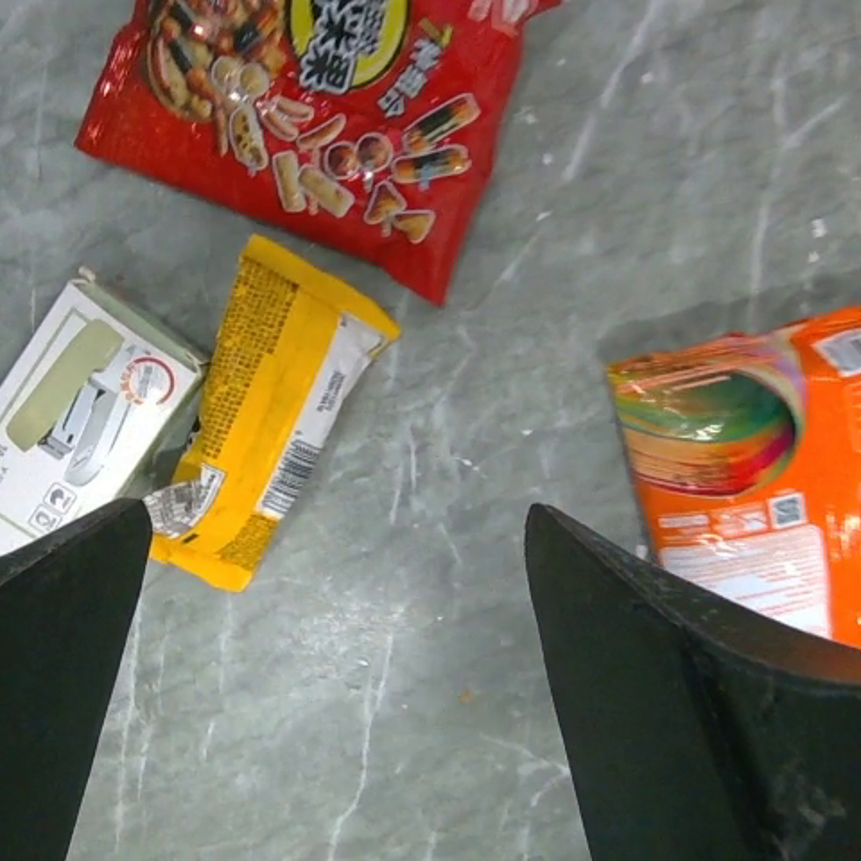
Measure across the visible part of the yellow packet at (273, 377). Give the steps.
True size: about 12.3 cm
Opposite edges: (171, 561), (330, 276)
Apparent size = sqrt((330 - 171)^2 + (561 - 276)^2) = 326 px
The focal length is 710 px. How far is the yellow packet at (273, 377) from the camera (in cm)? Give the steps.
Distance from the camera = focal length * true size / apparent size = 710 * 12.3 / 326 = 26.8 cm
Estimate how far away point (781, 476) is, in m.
0.255
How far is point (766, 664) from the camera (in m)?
0.066
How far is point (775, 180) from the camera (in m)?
0.267
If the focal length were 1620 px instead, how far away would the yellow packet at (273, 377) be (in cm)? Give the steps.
Distance from the camera = focal length * true size / apparent size = 1620 * 12.3 / 326 = 61.1 cm
